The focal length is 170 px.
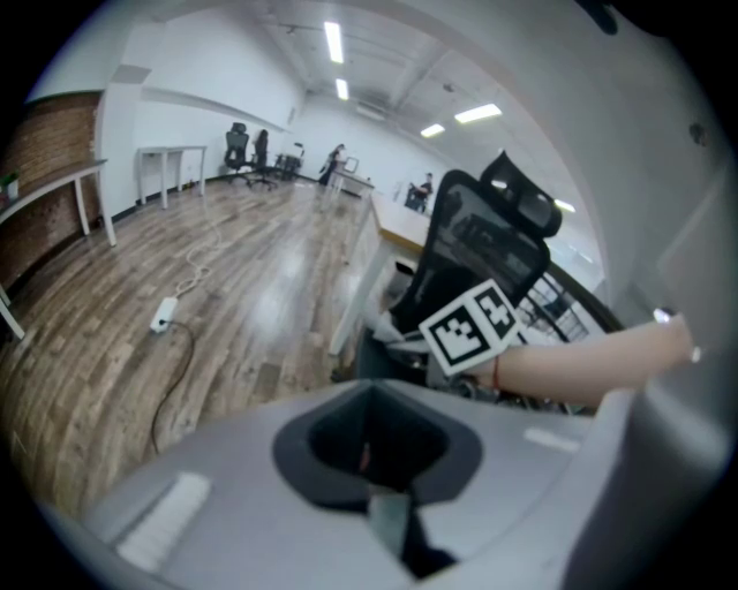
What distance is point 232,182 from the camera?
2.562 meters

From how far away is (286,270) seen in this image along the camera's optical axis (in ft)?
4.353

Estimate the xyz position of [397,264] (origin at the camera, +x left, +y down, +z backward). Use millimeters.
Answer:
(-251, -299, -1606)

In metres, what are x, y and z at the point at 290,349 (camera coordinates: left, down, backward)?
(0.431, 0.288, -0.859)

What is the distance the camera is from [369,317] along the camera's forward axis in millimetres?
313

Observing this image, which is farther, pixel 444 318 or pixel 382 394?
pixel 444 318

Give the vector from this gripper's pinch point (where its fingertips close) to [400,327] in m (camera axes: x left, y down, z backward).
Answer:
(-0.095, 0.056, -0.473)

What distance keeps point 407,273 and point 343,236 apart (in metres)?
1.163

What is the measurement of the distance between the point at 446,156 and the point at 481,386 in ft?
21.713

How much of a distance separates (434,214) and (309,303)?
98.0 cm

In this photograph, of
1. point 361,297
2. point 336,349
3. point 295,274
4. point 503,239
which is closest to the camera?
point 503,239

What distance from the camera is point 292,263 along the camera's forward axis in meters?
1.427

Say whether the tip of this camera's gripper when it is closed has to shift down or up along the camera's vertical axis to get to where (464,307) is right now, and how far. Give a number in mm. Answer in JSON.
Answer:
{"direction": "up", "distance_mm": 43}

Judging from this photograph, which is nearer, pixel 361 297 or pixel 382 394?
pixel 382 394

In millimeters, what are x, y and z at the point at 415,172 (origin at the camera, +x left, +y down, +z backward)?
(-1440, -3968, -4757)

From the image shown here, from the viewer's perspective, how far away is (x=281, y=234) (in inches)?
68.15

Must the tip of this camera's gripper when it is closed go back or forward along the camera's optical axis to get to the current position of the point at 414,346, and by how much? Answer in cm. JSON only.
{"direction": "forward", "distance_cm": 13.2}

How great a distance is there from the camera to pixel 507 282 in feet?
1.689

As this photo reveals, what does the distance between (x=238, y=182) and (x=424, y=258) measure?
4234 mm

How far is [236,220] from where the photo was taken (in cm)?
159.6

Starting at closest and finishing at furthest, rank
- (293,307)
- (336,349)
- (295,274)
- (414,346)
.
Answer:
(414,346) → (336,349) → (293,307) → (295,274)

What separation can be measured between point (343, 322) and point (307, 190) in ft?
14.317

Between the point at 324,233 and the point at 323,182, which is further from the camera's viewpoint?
the point at 323,182

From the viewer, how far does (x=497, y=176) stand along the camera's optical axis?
37.2 cm

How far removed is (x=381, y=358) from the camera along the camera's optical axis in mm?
285

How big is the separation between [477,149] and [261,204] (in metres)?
5.520

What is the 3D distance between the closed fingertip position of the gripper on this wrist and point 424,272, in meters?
0.431
